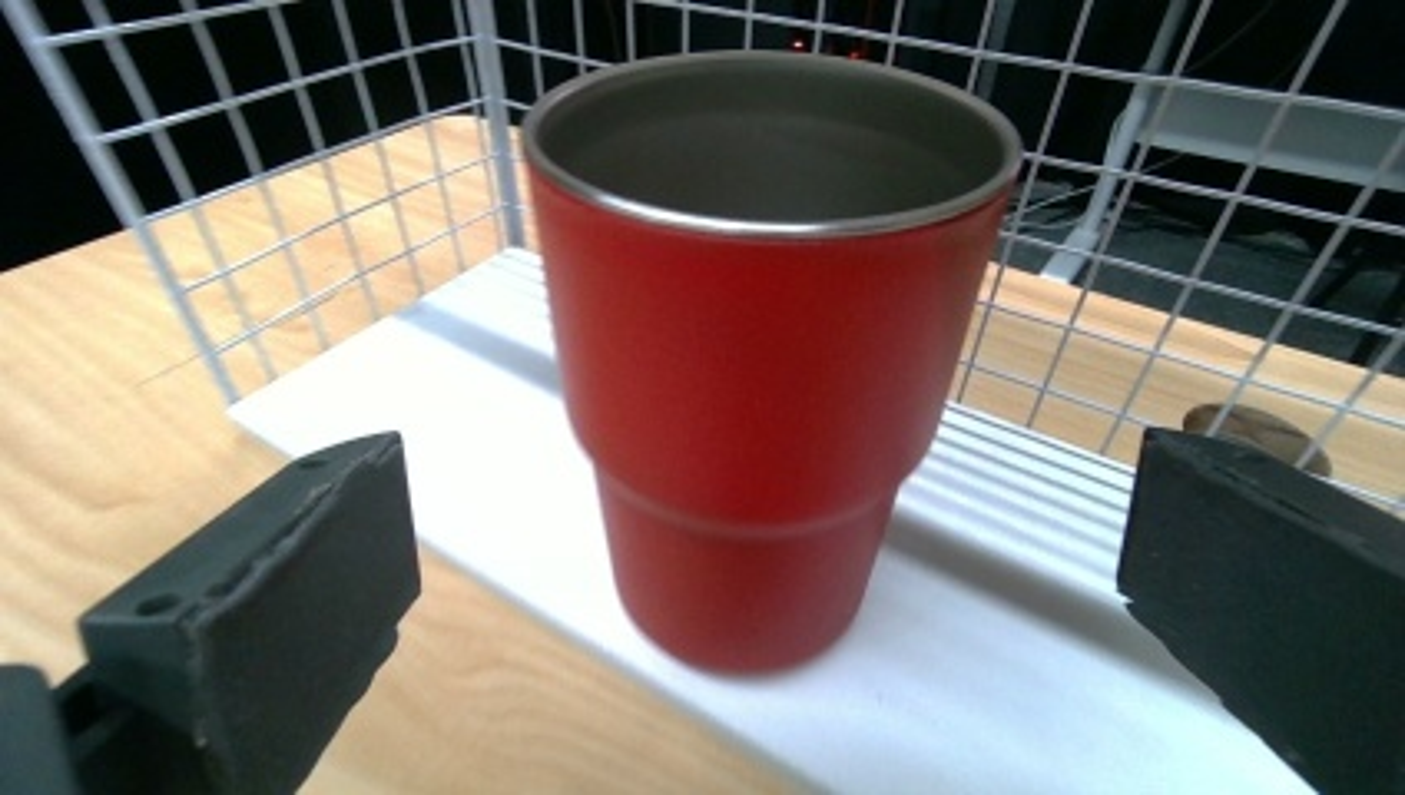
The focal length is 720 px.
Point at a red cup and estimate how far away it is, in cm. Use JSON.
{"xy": [780, 356], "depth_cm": 10.9}
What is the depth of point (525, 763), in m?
0.186
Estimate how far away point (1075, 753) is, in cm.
17.3
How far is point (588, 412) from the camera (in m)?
0.136
